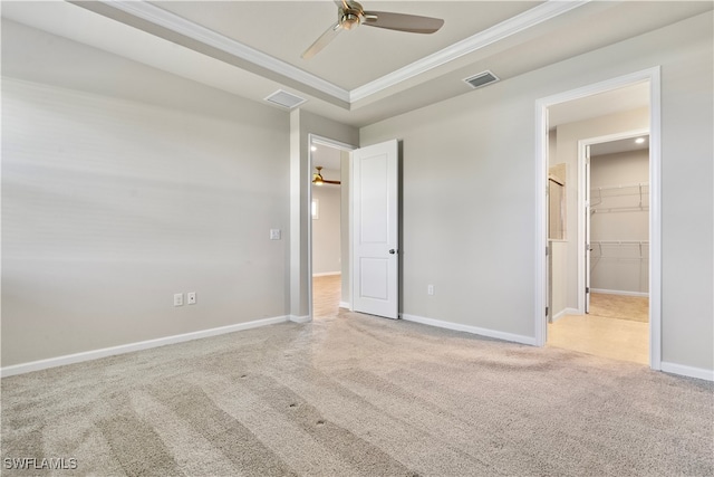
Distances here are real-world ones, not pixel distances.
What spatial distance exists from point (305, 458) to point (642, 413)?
1913mm

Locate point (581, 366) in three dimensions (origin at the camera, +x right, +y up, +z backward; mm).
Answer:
(1773, -1012, -2555)

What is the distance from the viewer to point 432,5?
2.44 metres

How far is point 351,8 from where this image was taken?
1976 mm

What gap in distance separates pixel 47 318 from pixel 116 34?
2259 mm

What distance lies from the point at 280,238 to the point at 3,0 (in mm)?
2819

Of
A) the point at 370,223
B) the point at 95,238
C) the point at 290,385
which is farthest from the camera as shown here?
the point at 370,223

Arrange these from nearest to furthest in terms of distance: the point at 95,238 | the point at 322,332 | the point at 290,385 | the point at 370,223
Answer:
the point at 290,385 → the point at 95,238 → the point at 322,332 → the point at 370,223

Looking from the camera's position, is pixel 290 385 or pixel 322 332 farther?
pixel 322 332

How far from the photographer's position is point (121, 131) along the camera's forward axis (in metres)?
2.83

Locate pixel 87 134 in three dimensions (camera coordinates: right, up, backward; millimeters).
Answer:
(-2220, 855, -2668)

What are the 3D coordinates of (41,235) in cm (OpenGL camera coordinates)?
(-240, 3, -247)

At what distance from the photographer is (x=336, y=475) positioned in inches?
54.2

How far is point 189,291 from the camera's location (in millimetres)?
3242

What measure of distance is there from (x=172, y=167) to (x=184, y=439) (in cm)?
245

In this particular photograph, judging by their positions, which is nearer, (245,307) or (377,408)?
(377,408)

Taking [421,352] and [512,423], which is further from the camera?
[421,352]

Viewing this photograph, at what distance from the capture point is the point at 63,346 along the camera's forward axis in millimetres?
2574

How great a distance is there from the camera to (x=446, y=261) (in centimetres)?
375

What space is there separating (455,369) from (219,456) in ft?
5.68

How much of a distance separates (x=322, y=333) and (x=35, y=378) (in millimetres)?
2272

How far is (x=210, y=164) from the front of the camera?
3.40 metres

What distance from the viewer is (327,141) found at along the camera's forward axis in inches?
169
